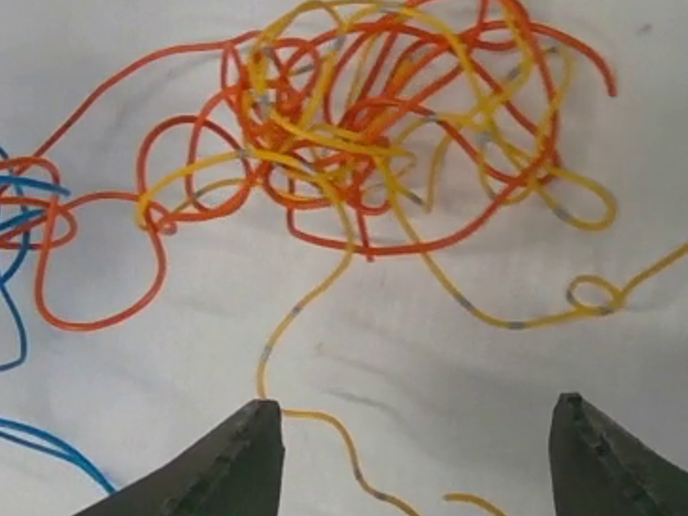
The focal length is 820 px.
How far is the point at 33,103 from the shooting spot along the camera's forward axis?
29.2cm

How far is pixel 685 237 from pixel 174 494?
121 mm

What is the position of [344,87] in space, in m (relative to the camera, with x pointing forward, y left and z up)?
(0.213, -0.001, 0.043)

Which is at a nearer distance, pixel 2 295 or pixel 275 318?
pixel 275 318

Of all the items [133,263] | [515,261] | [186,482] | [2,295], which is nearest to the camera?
[186,482]

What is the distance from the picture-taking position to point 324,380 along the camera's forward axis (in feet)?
0.72

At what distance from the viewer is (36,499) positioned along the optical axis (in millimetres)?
284

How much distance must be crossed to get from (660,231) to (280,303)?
0.343 ft

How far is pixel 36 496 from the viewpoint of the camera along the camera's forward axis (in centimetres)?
28.4

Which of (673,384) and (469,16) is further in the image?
(469,16)

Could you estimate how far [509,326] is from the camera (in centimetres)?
19.0

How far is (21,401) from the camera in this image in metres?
0.29

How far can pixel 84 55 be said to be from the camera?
279mm

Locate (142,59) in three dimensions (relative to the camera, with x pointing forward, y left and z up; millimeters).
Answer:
(263, 61, 61)

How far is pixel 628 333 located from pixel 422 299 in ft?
0.17

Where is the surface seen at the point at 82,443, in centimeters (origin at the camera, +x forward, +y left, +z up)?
(27.2, 8.5, -6.1)

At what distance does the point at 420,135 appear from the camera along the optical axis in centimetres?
20.5

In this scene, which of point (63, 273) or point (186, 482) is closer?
point (186, 482)

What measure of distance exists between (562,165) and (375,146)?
4.5 centimetres

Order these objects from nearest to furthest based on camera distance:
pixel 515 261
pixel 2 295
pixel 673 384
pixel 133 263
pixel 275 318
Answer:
pixel 673 384 → pixel 515 261 → pixel 275 318 → pixel 133 263 → pixel 2 295

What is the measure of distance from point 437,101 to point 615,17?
4.6 cm

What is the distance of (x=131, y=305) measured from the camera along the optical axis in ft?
0.86

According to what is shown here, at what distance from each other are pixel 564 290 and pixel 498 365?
0.080 ft
